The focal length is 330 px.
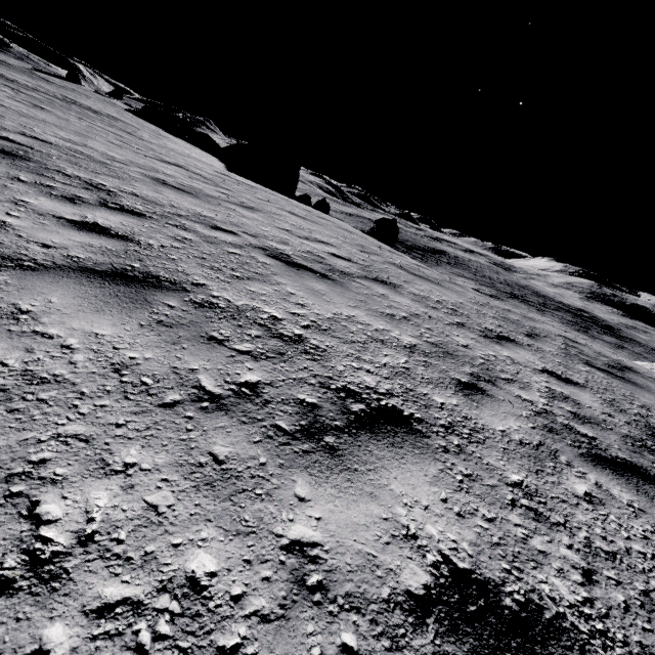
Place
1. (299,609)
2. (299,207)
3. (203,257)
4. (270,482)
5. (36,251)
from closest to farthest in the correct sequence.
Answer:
(299,609) < (270,482) < (36,251) < (203,257) < (299,207)

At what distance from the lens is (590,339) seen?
146 ft

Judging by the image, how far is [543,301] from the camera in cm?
5741

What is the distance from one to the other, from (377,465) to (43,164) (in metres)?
6.18

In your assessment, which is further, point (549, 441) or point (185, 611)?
point (549, 441)

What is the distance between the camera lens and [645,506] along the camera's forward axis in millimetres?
2303

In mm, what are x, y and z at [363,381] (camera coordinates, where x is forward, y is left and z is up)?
(2463, -273, -404)

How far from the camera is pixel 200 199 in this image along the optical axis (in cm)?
667

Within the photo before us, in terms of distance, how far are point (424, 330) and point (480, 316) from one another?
2.67 meters

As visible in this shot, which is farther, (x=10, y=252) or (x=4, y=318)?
(x=10, y=252)

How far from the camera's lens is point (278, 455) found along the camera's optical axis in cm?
156

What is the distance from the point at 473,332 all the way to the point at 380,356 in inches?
104

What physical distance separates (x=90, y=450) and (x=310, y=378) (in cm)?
127

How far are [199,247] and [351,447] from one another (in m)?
3.14

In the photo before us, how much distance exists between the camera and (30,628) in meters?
0.81

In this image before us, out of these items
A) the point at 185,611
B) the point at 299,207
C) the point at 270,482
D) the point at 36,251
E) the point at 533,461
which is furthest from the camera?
the point at 299,207

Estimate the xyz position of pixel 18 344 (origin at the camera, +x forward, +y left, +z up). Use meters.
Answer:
(1.60, 1.51, -0.08)

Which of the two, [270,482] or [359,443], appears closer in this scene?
[270,482]

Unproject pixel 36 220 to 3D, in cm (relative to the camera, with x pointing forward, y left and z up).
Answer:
(295, 262, 96)

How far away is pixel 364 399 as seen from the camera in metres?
2.24

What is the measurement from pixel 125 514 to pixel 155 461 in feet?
0.75

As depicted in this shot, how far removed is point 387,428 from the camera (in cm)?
205

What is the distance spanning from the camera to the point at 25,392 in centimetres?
138
